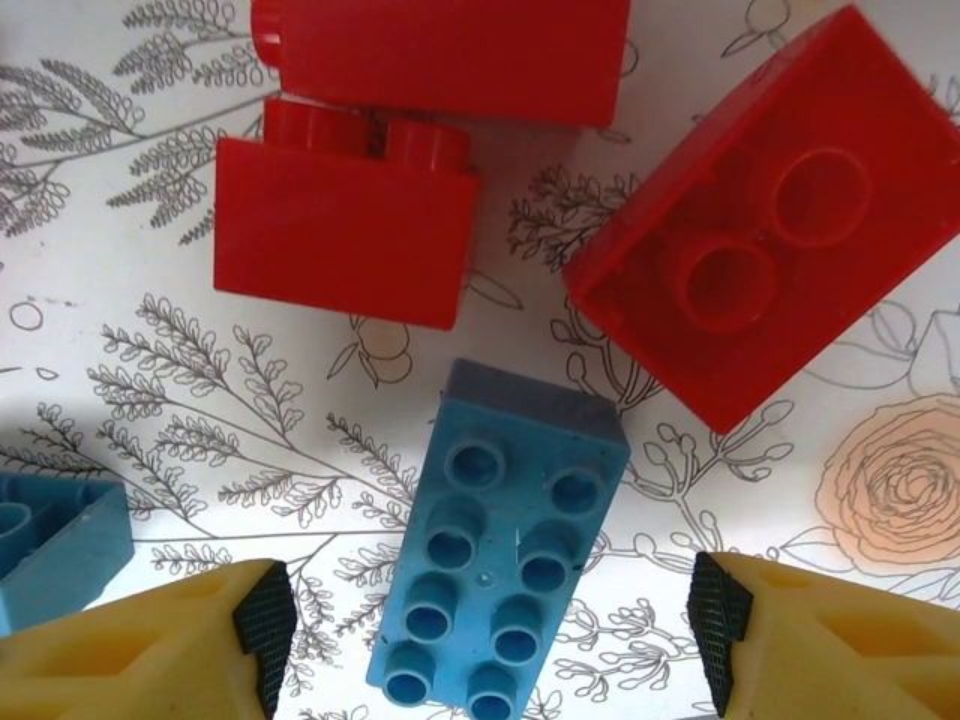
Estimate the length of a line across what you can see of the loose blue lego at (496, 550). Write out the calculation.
Physical size ≈ 3.1 cm
Edges: (407, 525), (581, 575)
Size in pixels = √((581 - 407)² + (575 - 525)²) = 181 px
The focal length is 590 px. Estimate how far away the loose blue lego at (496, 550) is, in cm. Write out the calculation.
Depth = focal length × physical size / size in pixels = 590 × 3.1 / 181 = 10.1 cm
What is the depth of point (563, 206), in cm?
9.9
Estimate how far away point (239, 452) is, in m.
0.12
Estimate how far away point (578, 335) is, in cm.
10.7
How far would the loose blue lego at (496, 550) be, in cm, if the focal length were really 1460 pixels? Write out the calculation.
Depth = focal length × physical size / size in pixels = 1460 × 3.1 / 181 = 25.0 cm
